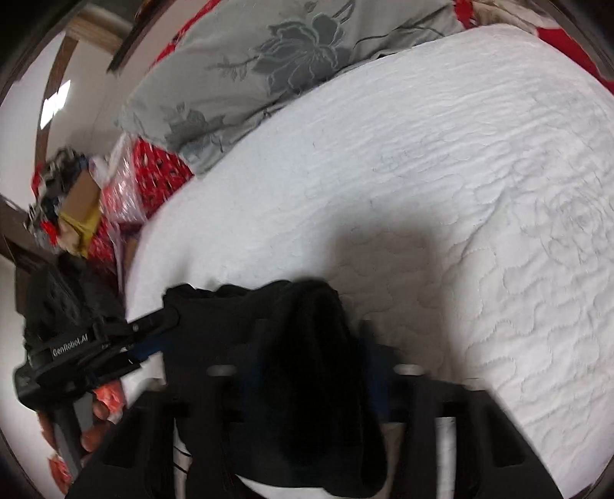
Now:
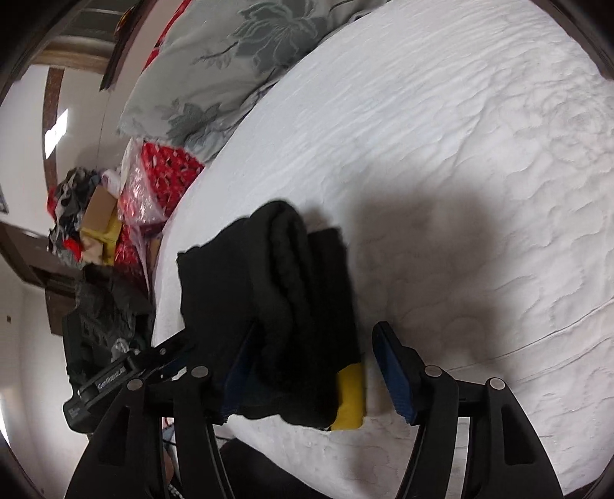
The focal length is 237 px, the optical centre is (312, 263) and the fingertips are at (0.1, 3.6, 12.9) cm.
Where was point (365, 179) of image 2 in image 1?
[377, 244]
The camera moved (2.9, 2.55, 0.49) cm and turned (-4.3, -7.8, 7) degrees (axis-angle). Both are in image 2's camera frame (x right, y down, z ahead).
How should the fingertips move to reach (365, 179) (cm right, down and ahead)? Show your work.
In image 1: (377, 244)
Lens distortion: small
Corrected for the turn = (377, 244) rotated by (4.3, 7.8, -7) degrees = (410, 214)
Shift in x = 410 - 365 = 45 px
Pixels from centre = 410 - 312 = 98 px
Depth = (focal length * move right - pixels from centre * move ahead) / shift = (237 * 2.9 - 98 * 0.49) / 45 = (687.3 - 48.02) / 45 = 639.28 / 45 = 14.2 cm
Right of the camera: about 3.4 cm
Down from the camera: about -5.4 cm
From the fingertips = (right, down, depth) - fingertips = (3.4, -5.4, 14.2) - (0.1, 3.6, 12.9) = (3.3, -9.0, 1.3) cm
Is that point where the fingertips would close? no
